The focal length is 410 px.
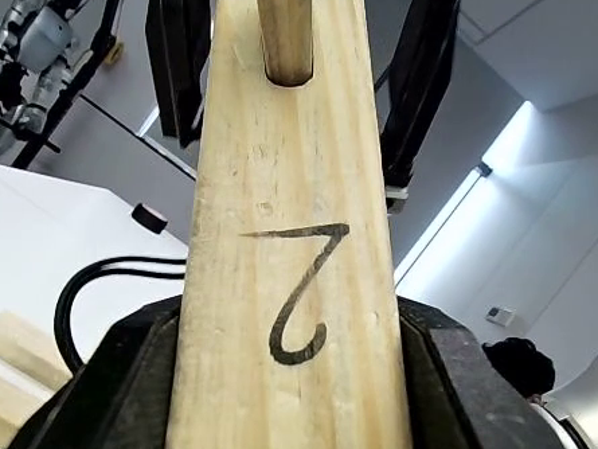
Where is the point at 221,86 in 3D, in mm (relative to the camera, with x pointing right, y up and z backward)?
(-20, 35, -109)

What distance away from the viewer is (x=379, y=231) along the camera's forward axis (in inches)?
3.40

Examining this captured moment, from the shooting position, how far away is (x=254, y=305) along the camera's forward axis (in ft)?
0.25

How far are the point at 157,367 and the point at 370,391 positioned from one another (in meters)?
0.04

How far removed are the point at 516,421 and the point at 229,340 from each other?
0.155 ft

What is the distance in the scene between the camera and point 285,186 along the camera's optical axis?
93 millimetres

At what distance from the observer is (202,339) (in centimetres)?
7.3

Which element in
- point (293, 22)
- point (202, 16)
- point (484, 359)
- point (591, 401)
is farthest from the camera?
point (591, 401)

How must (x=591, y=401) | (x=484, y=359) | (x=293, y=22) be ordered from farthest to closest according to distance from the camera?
1. (x=591, y=401)
2. (x=293, y=22)
3. (x=484, y=359)

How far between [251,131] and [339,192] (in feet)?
0.09

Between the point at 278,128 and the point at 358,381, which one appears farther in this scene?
the point at 278,128

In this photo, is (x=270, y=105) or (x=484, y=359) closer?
(x=484, y=359)

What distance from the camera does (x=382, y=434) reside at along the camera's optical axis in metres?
0.06

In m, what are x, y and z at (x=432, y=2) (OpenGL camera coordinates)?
(0.035, 0.058, -0.116)

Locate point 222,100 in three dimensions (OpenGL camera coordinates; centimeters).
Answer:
(-1.9, 3.1, -10.7)

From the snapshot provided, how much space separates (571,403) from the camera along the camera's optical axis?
257 millimetres

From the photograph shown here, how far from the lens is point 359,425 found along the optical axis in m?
0.06

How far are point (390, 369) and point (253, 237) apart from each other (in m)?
0.04

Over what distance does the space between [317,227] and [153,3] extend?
3.28 inches

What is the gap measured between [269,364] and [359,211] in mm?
38

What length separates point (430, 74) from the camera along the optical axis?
0.12 m

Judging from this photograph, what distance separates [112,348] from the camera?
2.61 inches

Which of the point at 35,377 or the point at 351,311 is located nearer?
the point at 351,311
